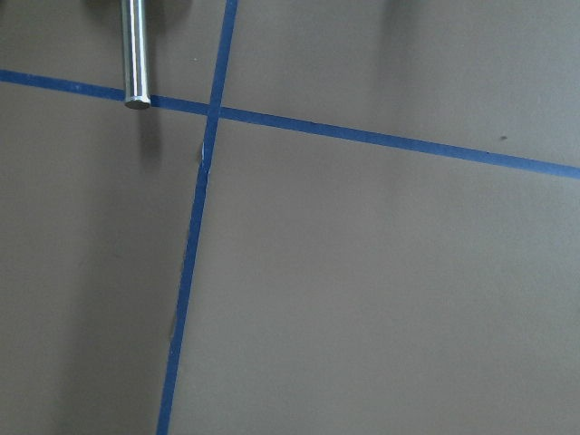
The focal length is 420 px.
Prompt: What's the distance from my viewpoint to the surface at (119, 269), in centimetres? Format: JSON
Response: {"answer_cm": 36.4}

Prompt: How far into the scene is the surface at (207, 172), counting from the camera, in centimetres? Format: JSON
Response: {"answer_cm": 36.7}

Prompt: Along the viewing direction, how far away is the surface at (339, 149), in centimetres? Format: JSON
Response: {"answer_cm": 37.1}

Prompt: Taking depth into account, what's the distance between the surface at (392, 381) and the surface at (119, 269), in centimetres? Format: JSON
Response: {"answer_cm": 26.1}

